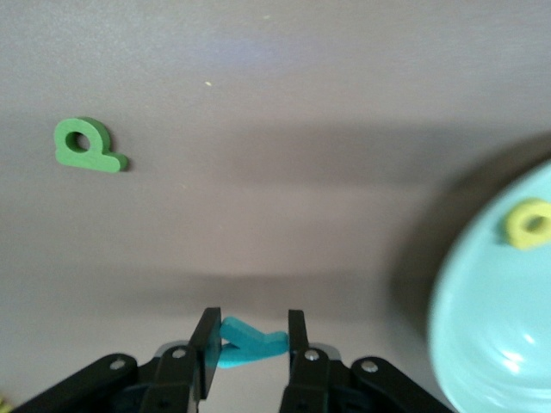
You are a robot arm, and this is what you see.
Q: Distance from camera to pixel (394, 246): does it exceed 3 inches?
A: yes
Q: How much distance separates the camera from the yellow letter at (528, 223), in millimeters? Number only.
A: 174
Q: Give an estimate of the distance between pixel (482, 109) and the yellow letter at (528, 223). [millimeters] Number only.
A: 65
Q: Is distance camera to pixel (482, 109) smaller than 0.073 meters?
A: no
